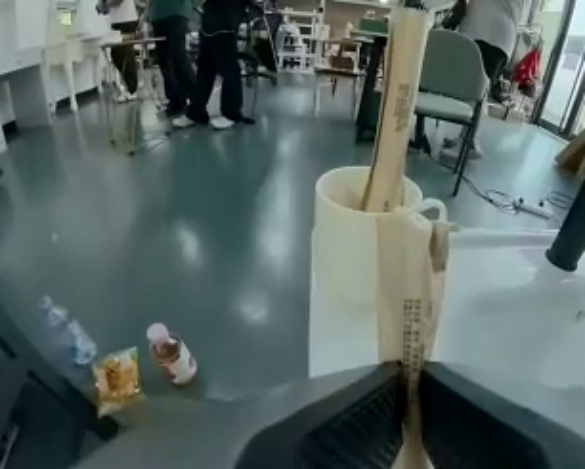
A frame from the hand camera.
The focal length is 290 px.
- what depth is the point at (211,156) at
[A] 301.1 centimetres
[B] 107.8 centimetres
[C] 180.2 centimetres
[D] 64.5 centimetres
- C
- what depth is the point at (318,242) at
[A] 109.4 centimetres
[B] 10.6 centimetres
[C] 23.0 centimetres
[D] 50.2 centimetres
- C
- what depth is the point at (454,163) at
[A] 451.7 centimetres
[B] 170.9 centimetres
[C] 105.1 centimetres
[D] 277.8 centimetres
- B
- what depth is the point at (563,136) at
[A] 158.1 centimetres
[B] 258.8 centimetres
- B
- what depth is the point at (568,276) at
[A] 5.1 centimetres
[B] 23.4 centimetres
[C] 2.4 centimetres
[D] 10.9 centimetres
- B
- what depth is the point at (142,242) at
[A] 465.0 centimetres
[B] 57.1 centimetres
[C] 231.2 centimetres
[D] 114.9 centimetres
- D
